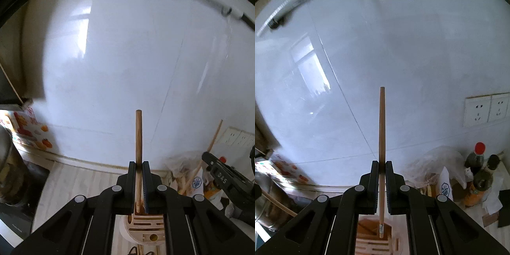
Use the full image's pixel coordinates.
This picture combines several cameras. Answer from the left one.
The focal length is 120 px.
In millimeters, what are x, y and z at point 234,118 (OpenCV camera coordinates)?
(352, -36, 283)

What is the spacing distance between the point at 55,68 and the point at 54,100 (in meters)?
0.100

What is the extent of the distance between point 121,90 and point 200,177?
14.55 inches

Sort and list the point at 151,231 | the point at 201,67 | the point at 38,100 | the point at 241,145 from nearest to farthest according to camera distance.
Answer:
the point at 151,231
the point at 201,67
the point at 38,100
the point at 241,145

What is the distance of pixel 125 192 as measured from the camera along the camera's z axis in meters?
0.073

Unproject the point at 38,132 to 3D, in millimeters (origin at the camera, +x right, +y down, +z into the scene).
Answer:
(-380, 16, 407)

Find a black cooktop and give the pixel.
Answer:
[19, 212]

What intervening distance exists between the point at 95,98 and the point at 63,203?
0.415 meters

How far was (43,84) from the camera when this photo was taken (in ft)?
0.897

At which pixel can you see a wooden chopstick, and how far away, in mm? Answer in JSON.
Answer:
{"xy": [139, 137], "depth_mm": 123}

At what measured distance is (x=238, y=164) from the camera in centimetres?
43.9

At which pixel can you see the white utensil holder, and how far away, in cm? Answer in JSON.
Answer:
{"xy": [146, 225], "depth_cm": 19.9}

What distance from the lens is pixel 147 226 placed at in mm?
198

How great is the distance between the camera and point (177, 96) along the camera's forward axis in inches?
10.79

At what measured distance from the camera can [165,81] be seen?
9.99 inches

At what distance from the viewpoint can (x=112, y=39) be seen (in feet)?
0.665

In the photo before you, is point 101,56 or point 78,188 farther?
point 78,188

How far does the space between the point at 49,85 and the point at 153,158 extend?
1.420 ft

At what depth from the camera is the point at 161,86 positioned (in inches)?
10.33

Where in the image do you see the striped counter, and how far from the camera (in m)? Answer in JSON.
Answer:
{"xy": [74, 186], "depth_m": 0.427}

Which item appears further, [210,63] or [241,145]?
[241,145]
